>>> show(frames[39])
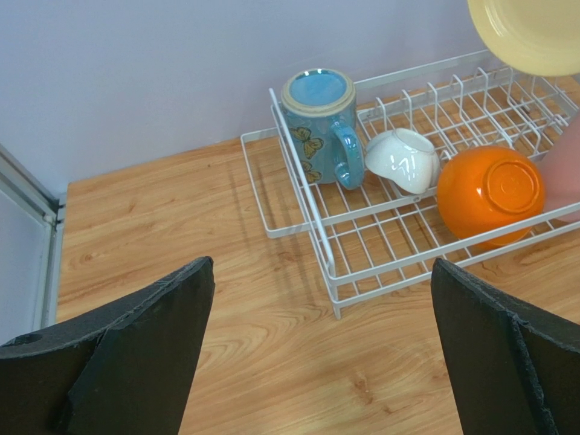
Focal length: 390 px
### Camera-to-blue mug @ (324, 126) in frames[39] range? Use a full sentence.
The estimated depth of the blue mug @ (324, 126) in frames[39] from the camera is 427 mm.

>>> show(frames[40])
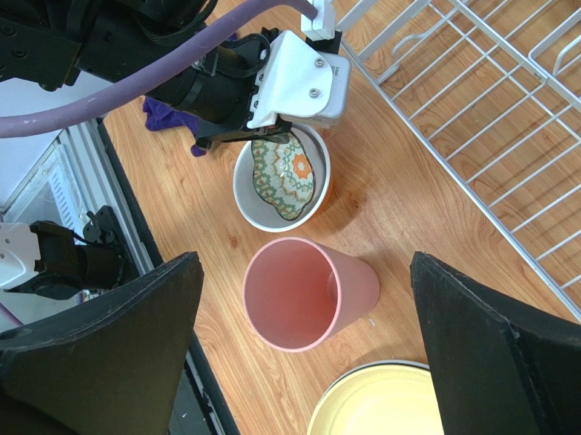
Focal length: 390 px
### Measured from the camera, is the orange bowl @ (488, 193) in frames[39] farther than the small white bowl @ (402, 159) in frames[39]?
no

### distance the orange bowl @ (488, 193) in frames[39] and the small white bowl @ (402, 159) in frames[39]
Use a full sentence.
Taking depth into account, the orange bowl @ (488, 193) in frames[39] and the small white bowl @ (402, 159) in frames[39] are 101 mm apart.

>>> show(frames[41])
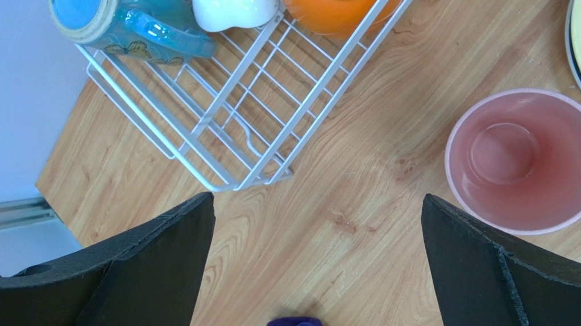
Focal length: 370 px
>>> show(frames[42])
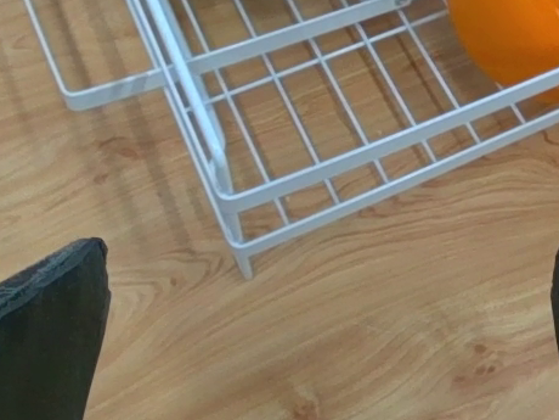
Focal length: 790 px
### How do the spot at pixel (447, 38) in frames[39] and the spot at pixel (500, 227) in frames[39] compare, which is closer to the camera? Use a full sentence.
In the depth comparison of the spot at pixel (447, 38) in frames[39] and the spot at pixel (500, 227) in frames[39], the closer one is the spot at pixel (500, 227) in frames[39].

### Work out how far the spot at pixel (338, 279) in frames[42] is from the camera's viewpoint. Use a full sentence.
The camera is separated from the spot at pixel (338, 279) in frames[42] by 414 mm.

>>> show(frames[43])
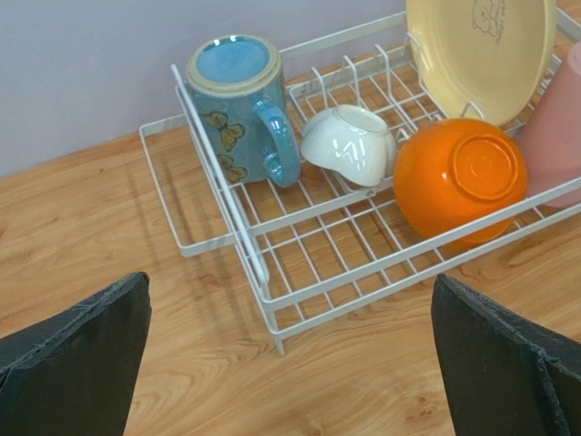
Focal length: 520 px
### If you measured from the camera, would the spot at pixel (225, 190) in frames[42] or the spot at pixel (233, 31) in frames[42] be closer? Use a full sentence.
From the camera's viewpoint, the closer of the spot at pixel (225, 190) in frames[42] and the spot at pixel (233, 31) in frames[42] is the spot at pixel (225, 190) in frames[42].

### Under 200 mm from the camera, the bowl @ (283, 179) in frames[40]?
no

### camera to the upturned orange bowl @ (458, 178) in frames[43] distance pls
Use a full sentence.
The range from the camera to the upturned orange bowl @ (458, 178) in frames[43] is 409 mm.

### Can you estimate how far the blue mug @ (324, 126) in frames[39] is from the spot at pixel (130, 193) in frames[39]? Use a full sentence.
Measured in 3D, the distance from the spot at pixel (130, 193) in frames[39] to the blue mug @ (324, 126) in frames[39] is 332 mm.

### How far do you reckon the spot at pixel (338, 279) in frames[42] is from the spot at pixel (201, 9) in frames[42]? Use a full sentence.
Measured in 3D, the distance from the spot at pixel (338, 279) in frames[42] to the spot at pixel (201, 9) in frames[42] is 185 mm.

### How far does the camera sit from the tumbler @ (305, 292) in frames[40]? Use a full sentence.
The tumbler @ (305, 292) in frames[40] sits 378 mm from the camera.

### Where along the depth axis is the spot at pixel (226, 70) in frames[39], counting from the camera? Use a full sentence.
The camera depth at the spot at pixel (226, 70) in frames[39] is 551 mm.

